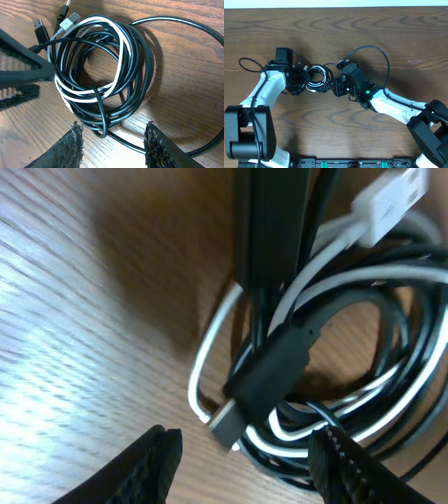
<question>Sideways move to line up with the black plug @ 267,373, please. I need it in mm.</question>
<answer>right: 7 millimeters</answer>
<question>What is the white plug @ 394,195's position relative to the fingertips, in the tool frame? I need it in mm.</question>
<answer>right: 43 millimeters, then up: 71 millimeters, then forward: 25 millimeters</answer>
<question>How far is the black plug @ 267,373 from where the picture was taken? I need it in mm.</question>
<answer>~94 millimeters</answer>
